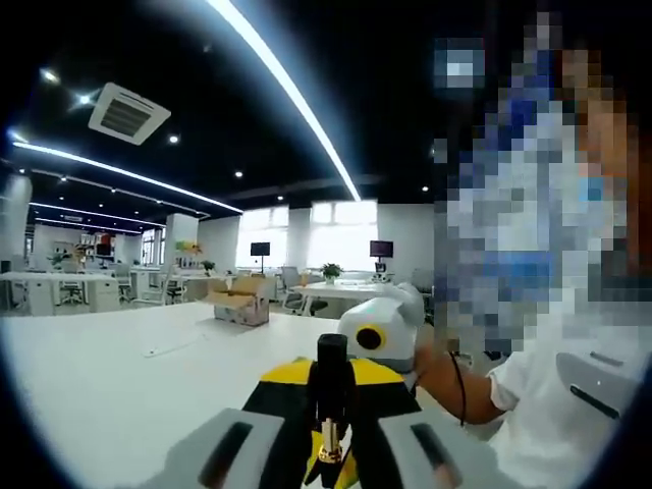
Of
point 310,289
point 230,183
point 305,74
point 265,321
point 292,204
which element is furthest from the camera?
point 292,204

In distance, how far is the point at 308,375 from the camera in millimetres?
86

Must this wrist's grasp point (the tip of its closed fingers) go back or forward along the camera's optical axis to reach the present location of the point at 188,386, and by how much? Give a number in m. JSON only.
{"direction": "forward", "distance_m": 0.183}

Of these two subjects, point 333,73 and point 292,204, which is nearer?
point 333,73

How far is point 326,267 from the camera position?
3372mm

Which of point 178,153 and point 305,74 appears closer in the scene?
point 305,74

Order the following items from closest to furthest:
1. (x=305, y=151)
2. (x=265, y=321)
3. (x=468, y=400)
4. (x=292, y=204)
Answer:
1. (x=468, y=400)
2. (x=265, y=321)
3. (x=305, y=151)
4. (x=292, y=204)

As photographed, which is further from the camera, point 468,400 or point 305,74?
point 305,74

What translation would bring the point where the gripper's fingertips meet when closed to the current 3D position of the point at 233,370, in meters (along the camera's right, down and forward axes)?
(-0.228, 0.218, 0.299)

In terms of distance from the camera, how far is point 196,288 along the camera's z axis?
3.534 meters

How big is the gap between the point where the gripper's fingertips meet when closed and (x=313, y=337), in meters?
0.634

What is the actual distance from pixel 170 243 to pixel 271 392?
521.1 cm

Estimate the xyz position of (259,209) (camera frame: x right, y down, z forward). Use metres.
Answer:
(-1.950, -1.311, 5.550)

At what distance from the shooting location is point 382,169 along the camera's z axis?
3757mm

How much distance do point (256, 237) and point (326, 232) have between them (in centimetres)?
192.0

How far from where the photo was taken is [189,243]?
3940 millimetres

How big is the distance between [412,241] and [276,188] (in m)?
3.208

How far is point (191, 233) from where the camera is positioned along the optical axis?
13.790ft

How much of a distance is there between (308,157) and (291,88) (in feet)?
6.474

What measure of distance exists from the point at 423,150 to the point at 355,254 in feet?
8.709

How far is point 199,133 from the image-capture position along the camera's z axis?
91.64 inches

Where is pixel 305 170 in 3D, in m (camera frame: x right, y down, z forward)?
(-0.495, -1.677, 3.907)

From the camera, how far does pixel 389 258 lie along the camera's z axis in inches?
177.56

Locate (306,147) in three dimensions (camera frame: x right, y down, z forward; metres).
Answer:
(-0.393, -1.762, 3.108)

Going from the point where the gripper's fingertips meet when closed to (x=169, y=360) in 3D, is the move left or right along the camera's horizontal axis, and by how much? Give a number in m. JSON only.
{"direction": "left", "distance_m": 0.409}

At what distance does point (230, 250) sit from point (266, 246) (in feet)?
4.218

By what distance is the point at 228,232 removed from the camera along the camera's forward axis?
5.541 m
